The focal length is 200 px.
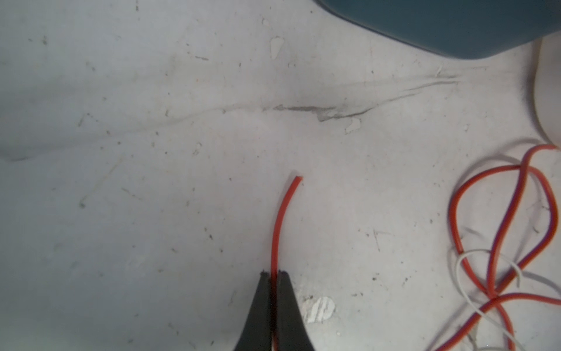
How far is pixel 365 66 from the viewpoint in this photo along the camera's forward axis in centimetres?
10.9

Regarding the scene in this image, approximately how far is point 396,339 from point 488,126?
13.4cm

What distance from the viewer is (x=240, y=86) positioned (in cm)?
9.6

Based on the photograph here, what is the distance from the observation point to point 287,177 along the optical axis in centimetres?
10.0

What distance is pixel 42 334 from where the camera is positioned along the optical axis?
80 millimetres

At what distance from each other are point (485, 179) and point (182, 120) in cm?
18.2

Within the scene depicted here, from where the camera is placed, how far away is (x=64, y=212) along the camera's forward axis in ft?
0.269

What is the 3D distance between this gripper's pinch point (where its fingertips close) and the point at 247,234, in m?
0.026

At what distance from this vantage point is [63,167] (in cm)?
8.2

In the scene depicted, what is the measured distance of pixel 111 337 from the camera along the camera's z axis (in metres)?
0.085

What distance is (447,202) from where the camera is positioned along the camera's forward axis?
12.0cm

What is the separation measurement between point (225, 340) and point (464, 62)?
200 mm

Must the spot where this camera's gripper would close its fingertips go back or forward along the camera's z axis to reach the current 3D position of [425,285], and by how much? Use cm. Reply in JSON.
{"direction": "forward", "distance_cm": 2.2}

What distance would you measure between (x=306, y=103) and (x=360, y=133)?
0.112 ft

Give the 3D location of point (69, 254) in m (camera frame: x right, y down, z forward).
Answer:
(-0.086, 0.032, 0.082)

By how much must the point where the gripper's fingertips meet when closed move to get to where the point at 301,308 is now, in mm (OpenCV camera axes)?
(14, 14, 7)

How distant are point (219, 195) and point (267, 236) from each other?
0.099 ft

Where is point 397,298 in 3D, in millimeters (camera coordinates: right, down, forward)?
(70, 67, 113)

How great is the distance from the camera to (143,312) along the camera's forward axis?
87mm

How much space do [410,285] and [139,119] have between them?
16.4cm

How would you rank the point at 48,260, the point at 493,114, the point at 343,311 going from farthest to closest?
the point at 493,114, the point at 343,311, the point at 48,260

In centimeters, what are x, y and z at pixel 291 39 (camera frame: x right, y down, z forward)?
(0.8, -6.3, 10.1)

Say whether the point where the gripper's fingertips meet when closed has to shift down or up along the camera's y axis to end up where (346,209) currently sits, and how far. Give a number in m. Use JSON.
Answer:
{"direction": "up", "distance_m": 0.032}

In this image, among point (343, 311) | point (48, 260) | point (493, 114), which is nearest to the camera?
point (48, 260)

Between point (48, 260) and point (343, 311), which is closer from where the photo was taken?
point (48, 260)

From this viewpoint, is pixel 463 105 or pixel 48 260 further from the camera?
pixel 463 105

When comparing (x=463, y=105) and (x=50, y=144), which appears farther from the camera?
(x=463, y=105)
